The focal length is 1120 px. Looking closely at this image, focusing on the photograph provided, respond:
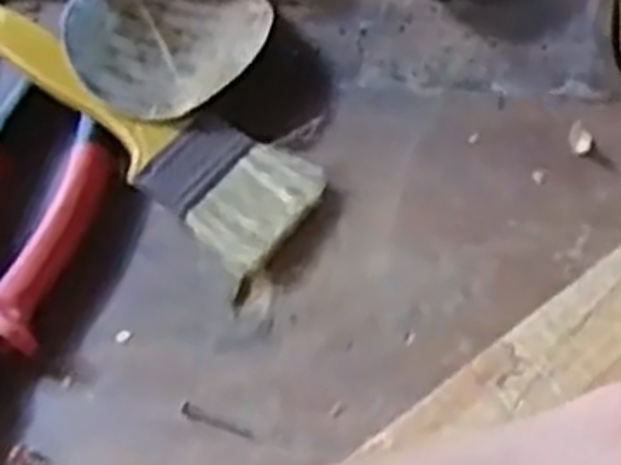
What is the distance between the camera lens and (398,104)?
502 mm

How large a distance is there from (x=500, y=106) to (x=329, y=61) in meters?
0.083

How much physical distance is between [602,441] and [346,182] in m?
0.191

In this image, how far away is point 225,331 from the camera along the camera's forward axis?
474 mm

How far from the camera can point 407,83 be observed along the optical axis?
1.663ft

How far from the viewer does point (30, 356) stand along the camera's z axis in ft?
1.573

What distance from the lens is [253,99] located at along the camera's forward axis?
0.501 metres

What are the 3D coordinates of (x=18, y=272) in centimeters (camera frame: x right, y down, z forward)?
(-11.4, 1.6, 49.0)

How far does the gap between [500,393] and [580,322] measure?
0.138ft

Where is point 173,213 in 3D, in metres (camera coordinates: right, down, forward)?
(-0.055, -0.008, 0.492)

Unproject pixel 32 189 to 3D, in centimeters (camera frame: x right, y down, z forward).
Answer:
(-11.4, -1.8, 51.0)

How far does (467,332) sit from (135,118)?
17.2cm

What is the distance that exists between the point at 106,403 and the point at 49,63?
5.82 inches

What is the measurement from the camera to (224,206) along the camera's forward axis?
18.92 inches

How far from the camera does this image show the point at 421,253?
1.534 ft

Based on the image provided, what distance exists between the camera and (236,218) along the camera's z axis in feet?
1.563

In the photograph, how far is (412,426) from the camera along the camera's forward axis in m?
0.421
